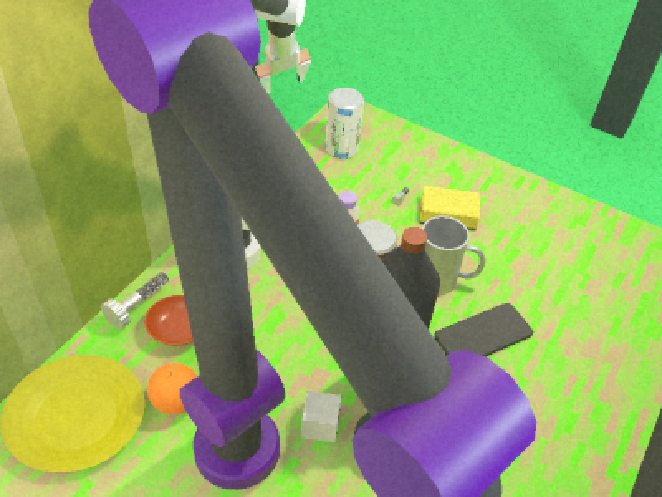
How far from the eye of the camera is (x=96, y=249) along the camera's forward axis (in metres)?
1.730

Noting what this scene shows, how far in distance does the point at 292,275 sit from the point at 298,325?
0.669 metres

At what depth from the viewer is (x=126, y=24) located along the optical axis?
55.3 centimetres

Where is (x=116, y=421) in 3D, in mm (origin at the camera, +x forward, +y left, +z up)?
(1050, 296, -240)

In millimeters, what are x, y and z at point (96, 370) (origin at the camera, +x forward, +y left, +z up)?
(1100, 336, -176)

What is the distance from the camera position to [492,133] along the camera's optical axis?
256.3cm

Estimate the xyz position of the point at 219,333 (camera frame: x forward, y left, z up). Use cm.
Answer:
(79.8, 11.7, -9.0)

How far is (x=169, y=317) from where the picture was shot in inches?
46.60

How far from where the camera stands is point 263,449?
0.998m

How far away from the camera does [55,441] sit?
1.027 m

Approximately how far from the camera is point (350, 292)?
511 mm

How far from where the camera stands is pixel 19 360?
1.650 m

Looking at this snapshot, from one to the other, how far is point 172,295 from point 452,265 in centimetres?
44.3

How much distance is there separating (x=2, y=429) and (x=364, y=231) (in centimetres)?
58.5

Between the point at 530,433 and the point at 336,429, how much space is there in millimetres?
572

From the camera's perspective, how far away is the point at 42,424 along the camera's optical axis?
1044mm
